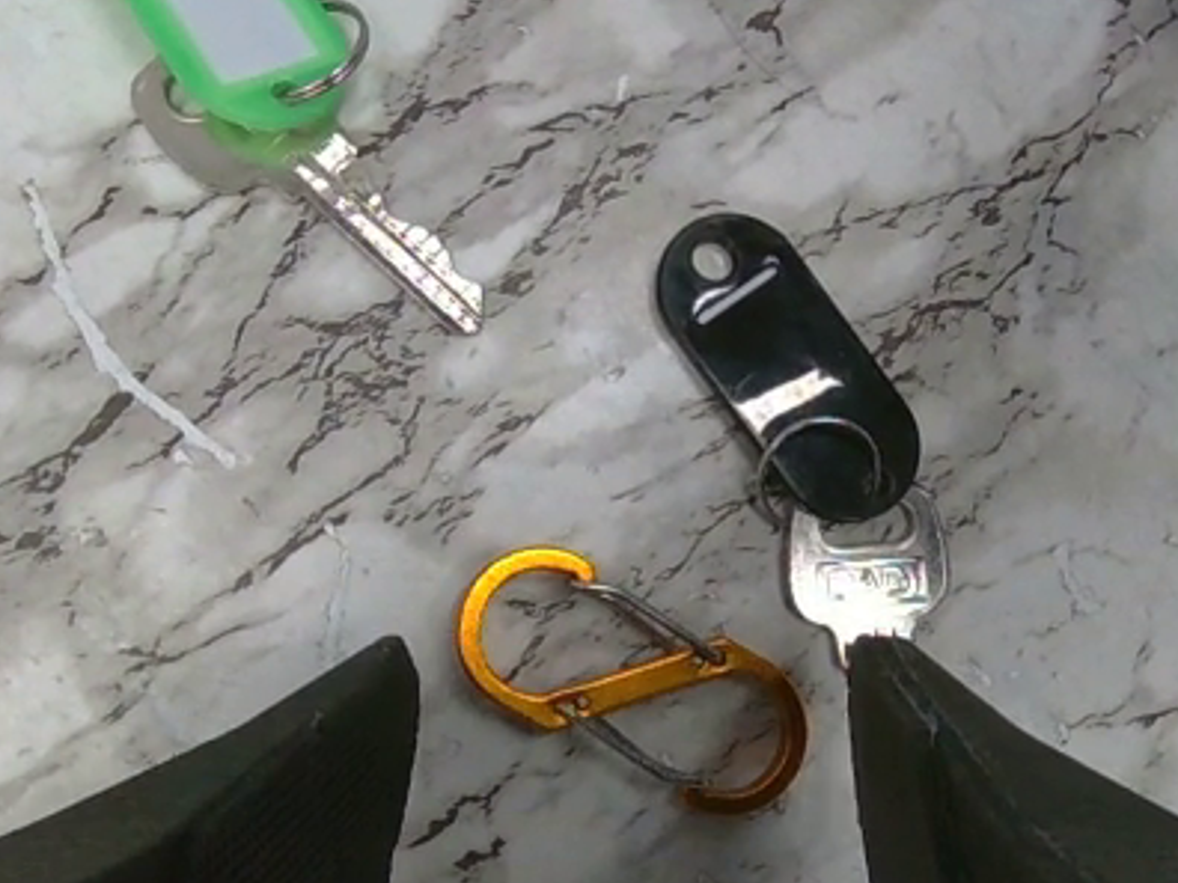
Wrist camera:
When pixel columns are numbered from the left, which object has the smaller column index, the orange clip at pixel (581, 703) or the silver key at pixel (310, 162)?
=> the silver key
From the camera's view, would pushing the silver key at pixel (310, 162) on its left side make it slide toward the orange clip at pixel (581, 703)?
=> yes
